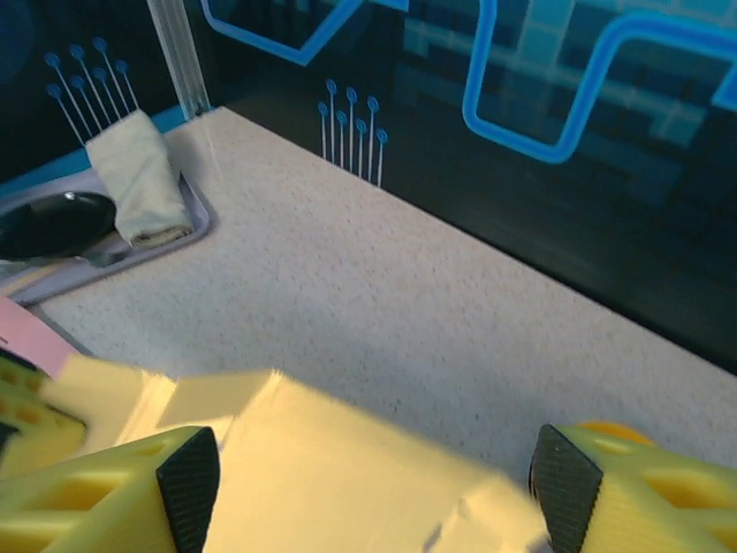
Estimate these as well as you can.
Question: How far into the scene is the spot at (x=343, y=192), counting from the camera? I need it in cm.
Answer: 66

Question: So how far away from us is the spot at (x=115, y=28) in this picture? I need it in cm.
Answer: 70

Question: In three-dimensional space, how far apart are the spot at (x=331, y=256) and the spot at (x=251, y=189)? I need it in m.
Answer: 0.18

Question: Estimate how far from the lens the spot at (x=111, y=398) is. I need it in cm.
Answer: 22

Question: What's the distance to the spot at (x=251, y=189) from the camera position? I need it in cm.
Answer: 67

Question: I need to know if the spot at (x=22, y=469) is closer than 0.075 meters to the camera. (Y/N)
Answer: N

